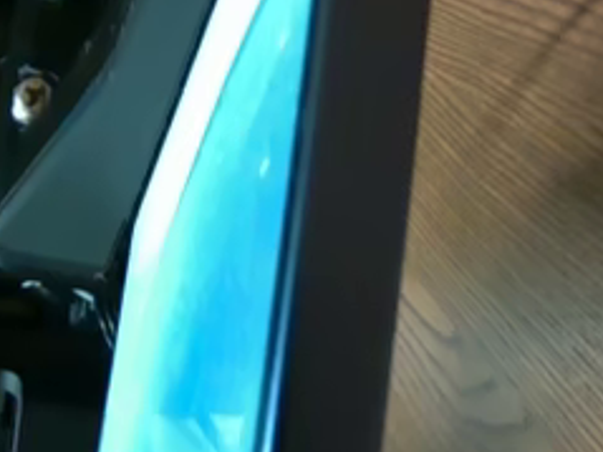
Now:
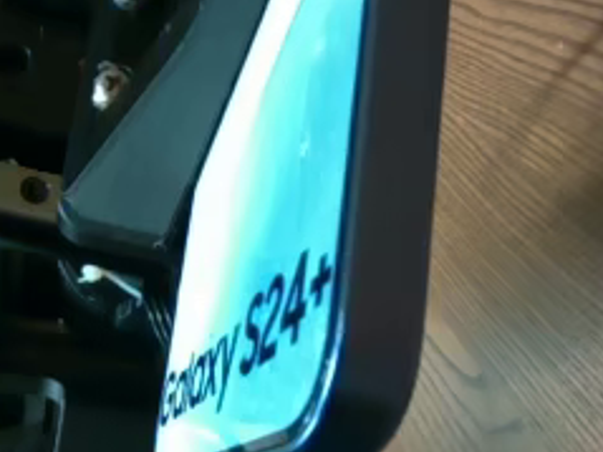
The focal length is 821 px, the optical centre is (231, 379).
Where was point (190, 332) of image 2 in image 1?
moved
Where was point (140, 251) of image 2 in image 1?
moved
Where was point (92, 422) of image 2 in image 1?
moved
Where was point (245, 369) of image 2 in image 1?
moved
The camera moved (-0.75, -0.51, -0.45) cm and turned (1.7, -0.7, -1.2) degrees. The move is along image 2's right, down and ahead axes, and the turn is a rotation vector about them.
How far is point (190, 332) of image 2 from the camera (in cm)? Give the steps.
Match in image 1: it moved, so can't triangulate
Depth ≈ 11.9 cm
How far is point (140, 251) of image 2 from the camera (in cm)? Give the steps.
Match in image 1: it moved, so can't triangulate
Depth ≈ 16.1 cm
